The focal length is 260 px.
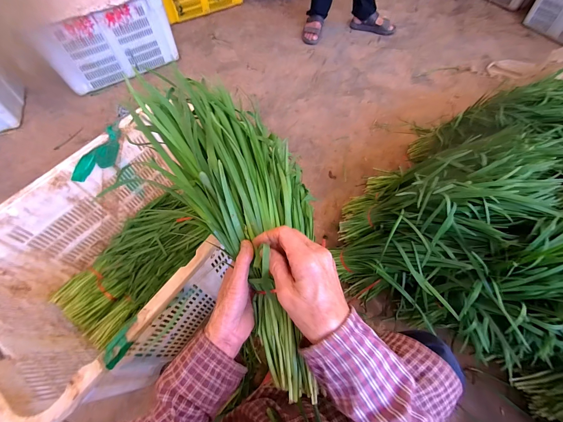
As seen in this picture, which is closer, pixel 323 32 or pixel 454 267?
pixel 454 267

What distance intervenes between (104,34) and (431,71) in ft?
5.213

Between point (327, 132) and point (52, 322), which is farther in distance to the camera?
point (327, 132)

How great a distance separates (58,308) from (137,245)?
0.807ft

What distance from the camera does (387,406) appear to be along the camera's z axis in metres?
0.220

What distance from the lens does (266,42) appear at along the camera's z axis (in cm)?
154.0

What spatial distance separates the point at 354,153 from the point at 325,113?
270 millimetres

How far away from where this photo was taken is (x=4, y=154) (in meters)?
1.142

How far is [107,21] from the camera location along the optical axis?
3.783ft

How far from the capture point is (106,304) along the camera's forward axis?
717mm

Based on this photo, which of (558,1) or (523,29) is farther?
(523,29)

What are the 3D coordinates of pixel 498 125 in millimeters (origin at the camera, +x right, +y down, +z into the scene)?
(609, -239, 722)

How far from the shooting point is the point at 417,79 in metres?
1.292

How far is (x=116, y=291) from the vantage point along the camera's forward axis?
73.1 centimetres

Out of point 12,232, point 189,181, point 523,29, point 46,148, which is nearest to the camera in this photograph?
point 189,181

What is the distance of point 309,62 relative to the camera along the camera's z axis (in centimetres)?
142.5

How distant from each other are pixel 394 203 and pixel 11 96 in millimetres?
1845

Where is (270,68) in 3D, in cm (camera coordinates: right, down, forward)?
(-5.9, -77.9, 140.7)

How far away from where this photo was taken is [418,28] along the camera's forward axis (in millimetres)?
1518

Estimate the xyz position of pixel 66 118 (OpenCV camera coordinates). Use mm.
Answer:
(-1082, -468, 1297)

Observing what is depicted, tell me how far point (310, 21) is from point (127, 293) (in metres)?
1.669

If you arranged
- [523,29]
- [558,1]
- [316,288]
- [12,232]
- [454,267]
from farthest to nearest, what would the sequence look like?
[523,29] → [558,1] → [12,232] → [454,267] → [316,288]

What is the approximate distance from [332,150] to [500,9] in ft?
5.208
